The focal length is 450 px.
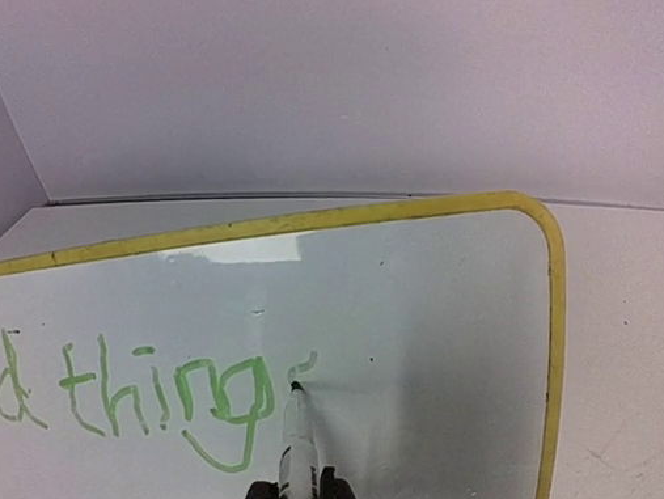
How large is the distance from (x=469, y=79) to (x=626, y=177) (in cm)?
22.9

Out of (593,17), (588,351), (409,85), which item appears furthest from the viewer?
(409,85)

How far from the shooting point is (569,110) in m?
0.448

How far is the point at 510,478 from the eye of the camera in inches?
5.55

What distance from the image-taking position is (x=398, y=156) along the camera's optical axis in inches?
21.60

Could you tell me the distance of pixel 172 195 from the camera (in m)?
0.695

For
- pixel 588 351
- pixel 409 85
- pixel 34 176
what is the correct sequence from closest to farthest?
1. pixel 588 351
2. pixel 409 85
3. pixel 34 176

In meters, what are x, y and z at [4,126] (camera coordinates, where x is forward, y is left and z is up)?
(0.674, 0.610, 0.243)

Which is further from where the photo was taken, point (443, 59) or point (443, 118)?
point (443, 118)

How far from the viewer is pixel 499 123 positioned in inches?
19.10

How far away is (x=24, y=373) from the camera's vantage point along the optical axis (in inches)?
5.84

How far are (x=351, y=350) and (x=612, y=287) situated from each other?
332 millimetres

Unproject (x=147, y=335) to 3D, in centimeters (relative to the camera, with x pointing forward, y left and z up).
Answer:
(14.3, 6.3, -2.9)

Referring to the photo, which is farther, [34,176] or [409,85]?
[34,176]

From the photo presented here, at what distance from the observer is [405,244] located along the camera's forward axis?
13.5 cm

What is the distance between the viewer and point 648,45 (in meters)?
0.369

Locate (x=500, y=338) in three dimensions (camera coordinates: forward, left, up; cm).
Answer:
(13.6, -5.4, -2.8)

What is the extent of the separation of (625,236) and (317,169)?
388mm

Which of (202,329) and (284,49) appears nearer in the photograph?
(202,329)

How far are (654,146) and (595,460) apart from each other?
0.382 meters

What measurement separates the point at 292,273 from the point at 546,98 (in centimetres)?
43.7

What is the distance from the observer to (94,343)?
0.475 ft

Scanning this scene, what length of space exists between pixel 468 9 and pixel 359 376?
422 millimetres
